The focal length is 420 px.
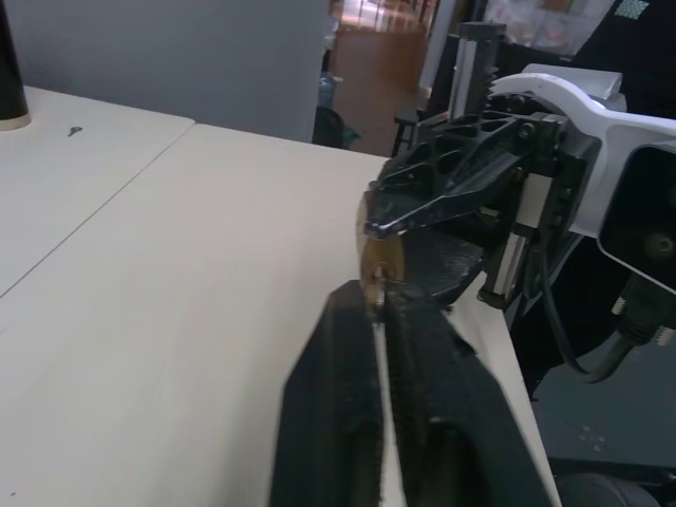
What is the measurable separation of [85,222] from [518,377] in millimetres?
382

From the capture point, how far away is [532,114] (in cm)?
13.4

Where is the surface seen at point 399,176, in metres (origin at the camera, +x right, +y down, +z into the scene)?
(0.016, -0.021, 0.111)

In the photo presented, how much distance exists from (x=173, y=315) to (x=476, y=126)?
0.248m

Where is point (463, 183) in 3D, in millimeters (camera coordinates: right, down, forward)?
(34, -20, 112)

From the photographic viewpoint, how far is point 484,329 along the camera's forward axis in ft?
1.108

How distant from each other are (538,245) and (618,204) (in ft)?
0.097

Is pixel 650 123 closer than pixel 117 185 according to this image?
Yes

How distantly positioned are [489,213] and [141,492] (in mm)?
210

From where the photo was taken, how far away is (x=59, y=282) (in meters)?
0.305

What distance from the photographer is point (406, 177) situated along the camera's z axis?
0.111 metres

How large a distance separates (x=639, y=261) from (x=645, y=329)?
1.59 inches

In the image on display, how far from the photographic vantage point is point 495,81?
0.487 feet

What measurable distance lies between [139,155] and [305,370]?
1.580 feet

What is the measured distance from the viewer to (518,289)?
0.166 metres

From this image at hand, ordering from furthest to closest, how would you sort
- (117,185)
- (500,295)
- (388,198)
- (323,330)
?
1. (117,185)
2. (500,295)
3. (388,198)
4. (323,330)

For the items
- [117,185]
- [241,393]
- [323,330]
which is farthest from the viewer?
[117,185]

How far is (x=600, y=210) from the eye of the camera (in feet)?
0.505

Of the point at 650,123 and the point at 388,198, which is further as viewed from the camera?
the point at 650,123

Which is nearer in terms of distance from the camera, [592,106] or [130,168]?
[592,106]

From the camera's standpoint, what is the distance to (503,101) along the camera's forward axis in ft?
0.458

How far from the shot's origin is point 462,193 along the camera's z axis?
10.8cm

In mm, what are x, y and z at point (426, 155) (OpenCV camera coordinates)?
(26, -29, 123)
